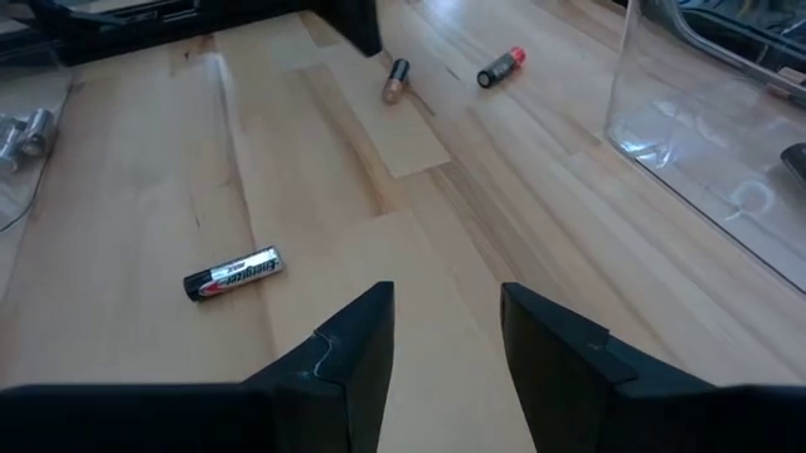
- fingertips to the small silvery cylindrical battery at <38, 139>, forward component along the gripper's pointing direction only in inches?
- about 8 in
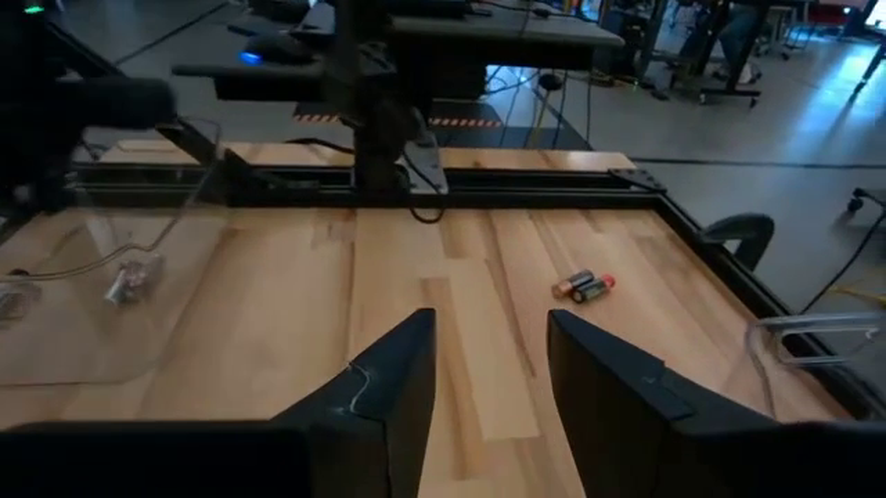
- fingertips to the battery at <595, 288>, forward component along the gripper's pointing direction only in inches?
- about 12 in
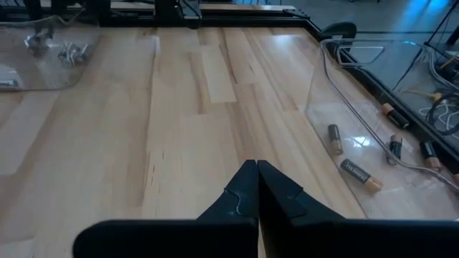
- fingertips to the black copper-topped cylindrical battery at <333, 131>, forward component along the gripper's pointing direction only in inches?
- about 8 in
